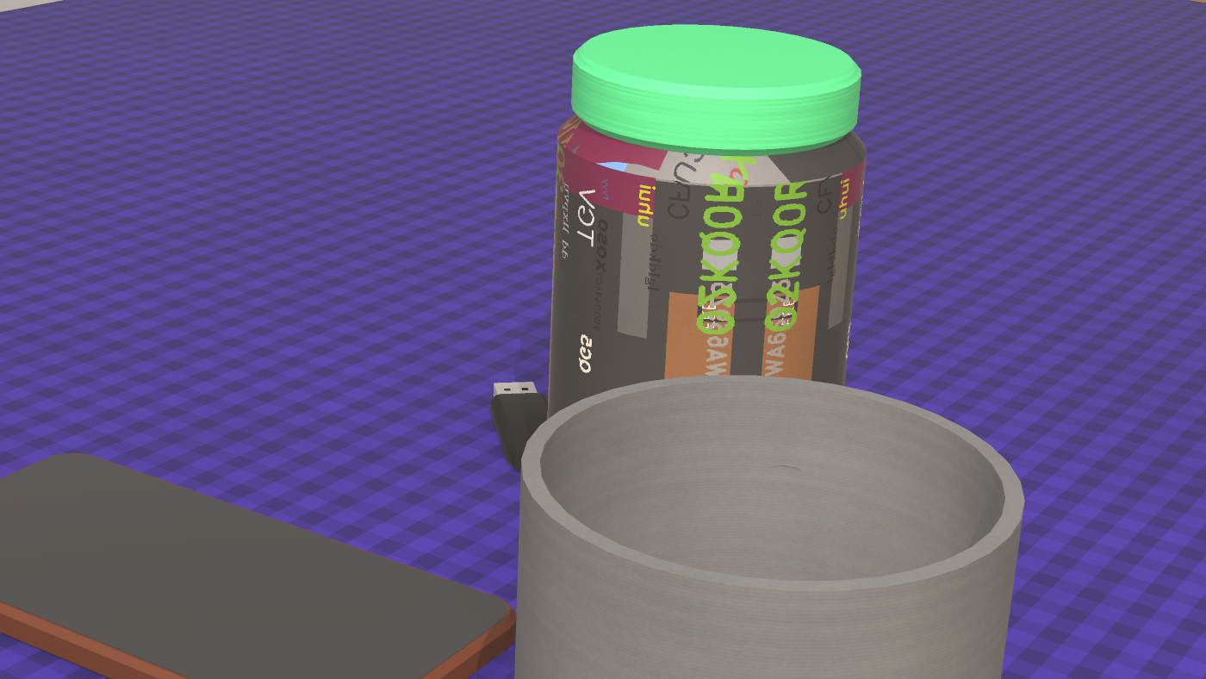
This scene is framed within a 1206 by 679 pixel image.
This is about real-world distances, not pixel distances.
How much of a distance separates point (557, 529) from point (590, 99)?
16.0cm

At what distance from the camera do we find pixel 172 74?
943 mm

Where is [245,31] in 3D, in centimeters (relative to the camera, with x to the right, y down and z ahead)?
(-18.7, -16.1, 103.4)

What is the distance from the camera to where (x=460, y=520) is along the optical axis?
518 millimetres

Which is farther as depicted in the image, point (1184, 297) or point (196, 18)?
point (196, 18)

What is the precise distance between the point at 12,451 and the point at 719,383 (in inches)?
10.58

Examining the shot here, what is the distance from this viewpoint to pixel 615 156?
0.430 metres

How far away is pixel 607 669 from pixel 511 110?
634 mm

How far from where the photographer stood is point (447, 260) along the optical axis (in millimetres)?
709

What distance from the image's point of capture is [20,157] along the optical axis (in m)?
0.805

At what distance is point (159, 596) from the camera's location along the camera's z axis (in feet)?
1.497

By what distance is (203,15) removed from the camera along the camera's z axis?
41.96 inches

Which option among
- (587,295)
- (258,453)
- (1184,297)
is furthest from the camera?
(1184,297)

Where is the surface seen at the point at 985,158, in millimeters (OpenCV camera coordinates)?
(168, -80, 867)

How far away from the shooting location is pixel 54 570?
0.466 m

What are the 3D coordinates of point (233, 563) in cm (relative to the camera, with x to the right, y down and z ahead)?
(-8.8, 5.4, 47.3)

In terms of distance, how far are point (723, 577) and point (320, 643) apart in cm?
18.1

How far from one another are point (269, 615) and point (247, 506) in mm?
74

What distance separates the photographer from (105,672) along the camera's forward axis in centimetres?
43.5

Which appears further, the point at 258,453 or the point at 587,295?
the point at 258,453

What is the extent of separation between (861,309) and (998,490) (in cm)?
36.5

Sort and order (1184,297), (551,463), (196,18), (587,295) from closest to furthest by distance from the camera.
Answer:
(551,463) → (587,295) → (1184,297) → (196,18)
